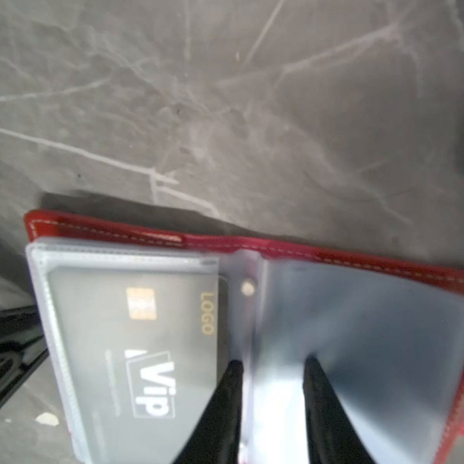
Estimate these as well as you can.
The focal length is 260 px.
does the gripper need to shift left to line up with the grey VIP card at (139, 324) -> Yes
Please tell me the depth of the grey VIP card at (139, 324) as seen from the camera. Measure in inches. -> 3.5
